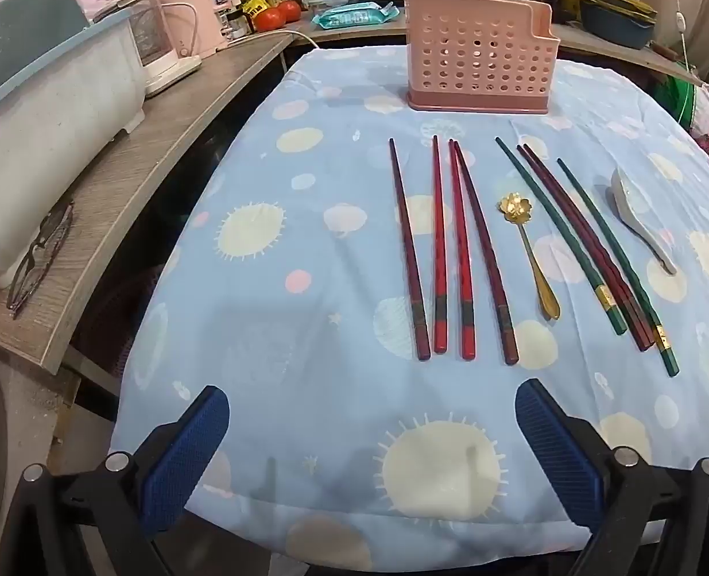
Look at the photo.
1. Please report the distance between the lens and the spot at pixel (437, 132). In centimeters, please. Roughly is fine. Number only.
35
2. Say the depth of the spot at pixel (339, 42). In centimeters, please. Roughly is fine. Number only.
65
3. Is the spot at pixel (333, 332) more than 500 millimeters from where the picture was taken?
No.
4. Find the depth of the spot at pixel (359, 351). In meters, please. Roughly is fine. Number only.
0.22
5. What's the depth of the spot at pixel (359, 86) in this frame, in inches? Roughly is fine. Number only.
17
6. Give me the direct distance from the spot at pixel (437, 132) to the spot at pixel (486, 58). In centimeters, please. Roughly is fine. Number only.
11
